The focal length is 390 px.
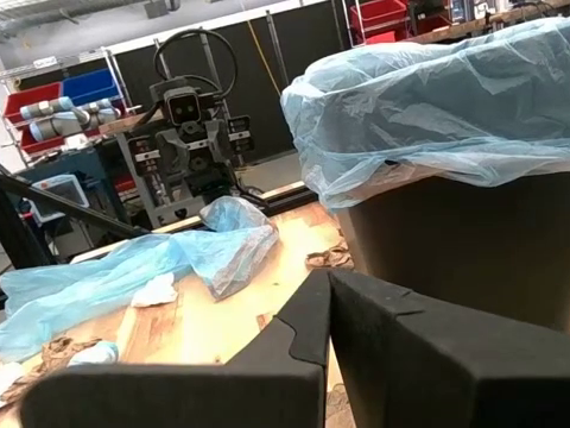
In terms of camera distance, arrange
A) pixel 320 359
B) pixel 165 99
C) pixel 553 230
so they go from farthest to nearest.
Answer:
1. pixel 165 99
2. pixel 553 230
3. pixel 320 359

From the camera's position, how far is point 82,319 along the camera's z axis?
1.814 feet

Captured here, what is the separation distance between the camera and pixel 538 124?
0.202 m

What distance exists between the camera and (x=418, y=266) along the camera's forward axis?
249 mm

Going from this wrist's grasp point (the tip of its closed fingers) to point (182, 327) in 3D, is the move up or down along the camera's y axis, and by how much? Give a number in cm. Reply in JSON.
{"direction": "down", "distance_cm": 12.3}

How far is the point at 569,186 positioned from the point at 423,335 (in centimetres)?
22.3

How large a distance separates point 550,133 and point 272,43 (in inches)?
198.06

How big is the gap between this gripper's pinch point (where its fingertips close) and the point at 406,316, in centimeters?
4.6

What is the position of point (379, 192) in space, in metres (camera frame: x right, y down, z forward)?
(0.053, -0.012, 0.217)

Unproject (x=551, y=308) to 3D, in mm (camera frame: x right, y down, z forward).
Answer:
(189, 67, 267)

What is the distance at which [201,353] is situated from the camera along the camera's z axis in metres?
0.421

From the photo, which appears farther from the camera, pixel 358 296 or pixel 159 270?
pixel 159 270

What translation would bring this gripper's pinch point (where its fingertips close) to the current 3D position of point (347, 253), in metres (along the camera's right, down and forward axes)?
(0.071, 0.034, 0.406)

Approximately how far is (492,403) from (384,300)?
1.55 inches

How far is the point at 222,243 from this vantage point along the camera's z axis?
1.903ft

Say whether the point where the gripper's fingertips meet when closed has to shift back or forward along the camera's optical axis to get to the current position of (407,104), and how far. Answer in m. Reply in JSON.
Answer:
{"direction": "forward", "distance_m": 0.098}

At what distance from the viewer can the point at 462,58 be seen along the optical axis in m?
0.200

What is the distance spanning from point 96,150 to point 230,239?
2252mm

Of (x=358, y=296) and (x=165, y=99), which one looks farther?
(x=165, y=99)

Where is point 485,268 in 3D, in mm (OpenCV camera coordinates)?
(129, 35, 246)

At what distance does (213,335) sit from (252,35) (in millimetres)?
4890

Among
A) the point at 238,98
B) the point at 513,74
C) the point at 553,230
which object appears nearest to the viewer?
the point at 513,74

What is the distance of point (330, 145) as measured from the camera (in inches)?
8.55

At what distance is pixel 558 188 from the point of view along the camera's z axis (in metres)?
0.220

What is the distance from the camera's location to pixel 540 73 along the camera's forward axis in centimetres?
19.6

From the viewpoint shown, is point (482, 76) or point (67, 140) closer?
point (482, 76)

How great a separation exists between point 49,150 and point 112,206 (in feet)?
2.076
